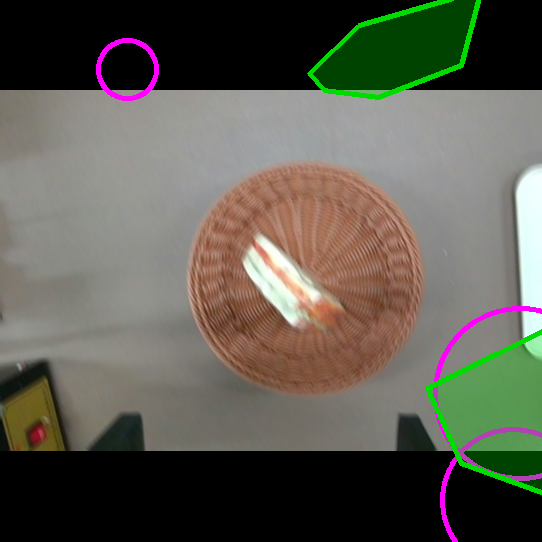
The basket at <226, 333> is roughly 29.4 cm across.
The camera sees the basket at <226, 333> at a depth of 57.0 cm.
